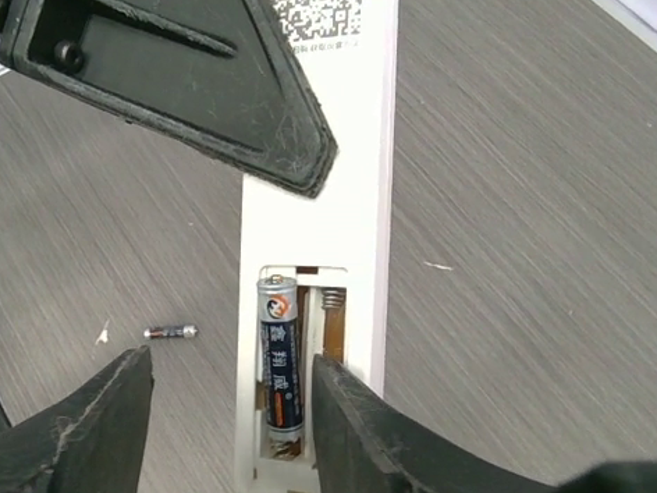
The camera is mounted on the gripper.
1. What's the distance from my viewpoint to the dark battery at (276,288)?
roughly 15.1 centimetres
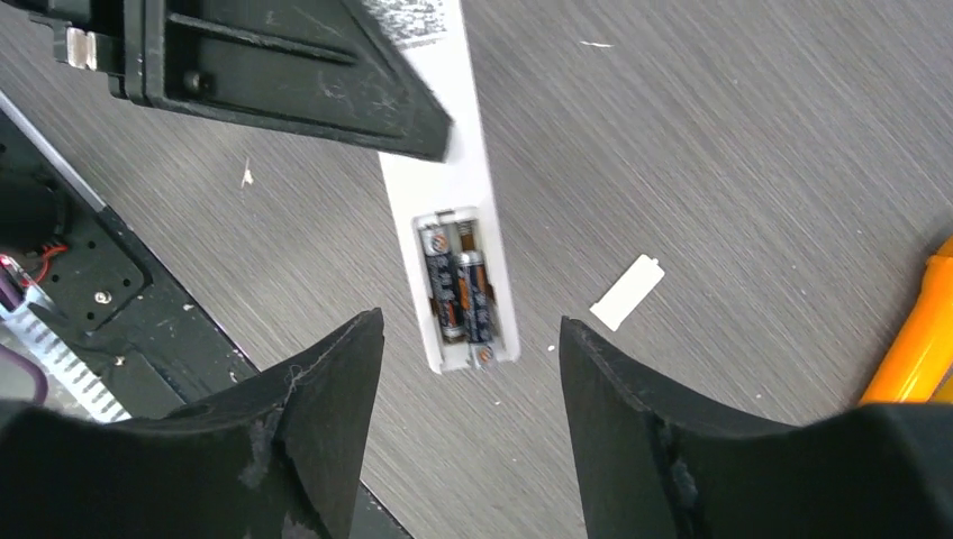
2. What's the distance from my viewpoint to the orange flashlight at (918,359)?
roughly 35.7 centimetres
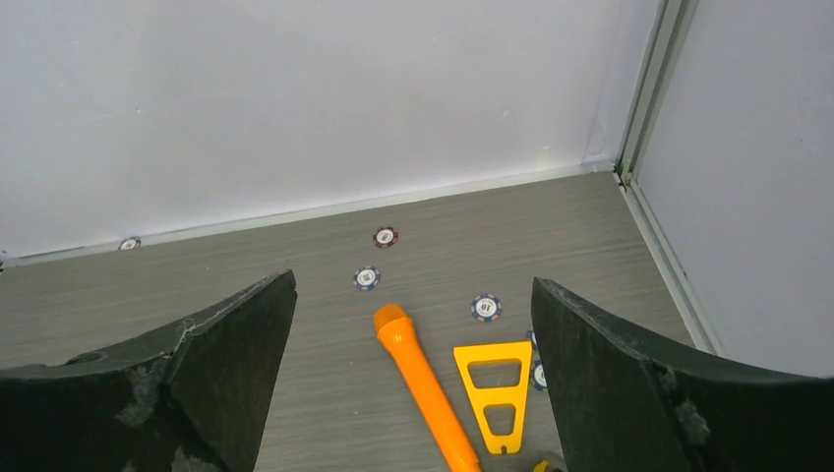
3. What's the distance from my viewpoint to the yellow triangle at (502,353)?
roughly 52.0 centimetres
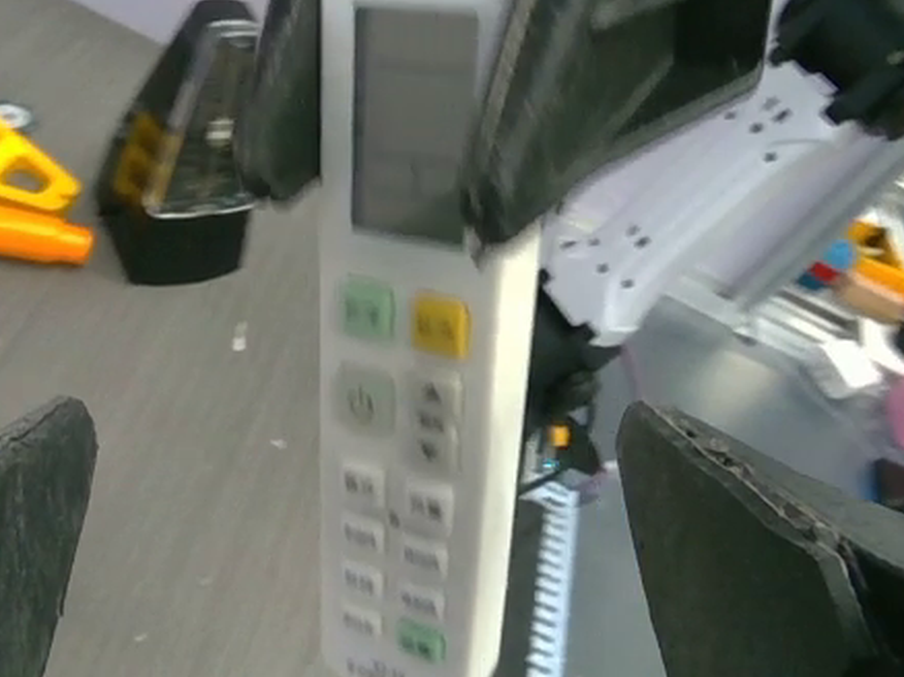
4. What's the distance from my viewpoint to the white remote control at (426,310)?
roughly 14.9 centimetres
